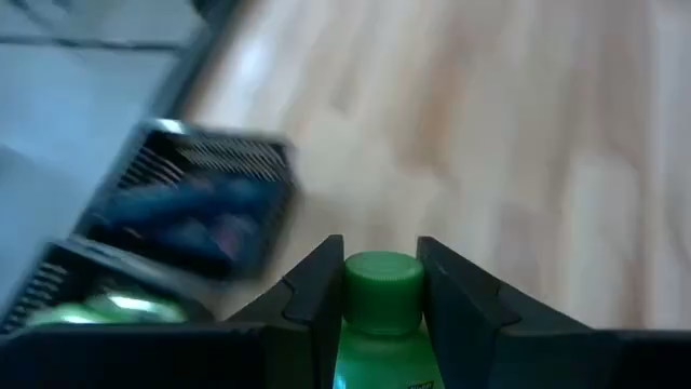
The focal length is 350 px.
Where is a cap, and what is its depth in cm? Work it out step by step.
Pixel: (384, 273)
Endpoints: (384, 252), (384, 334)
Apparent size = 334 - 252 = 82 px
Actual size: about 2.2 cm
Depth = focal length * actual size / apparent size = 350 * 2.2 / 82 = 9.4 cm
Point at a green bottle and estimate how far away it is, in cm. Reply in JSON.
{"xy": [387, 360], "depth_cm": 8.4}
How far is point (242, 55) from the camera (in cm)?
38.2
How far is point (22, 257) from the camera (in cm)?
155.9
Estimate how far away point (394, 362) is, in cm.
8.4
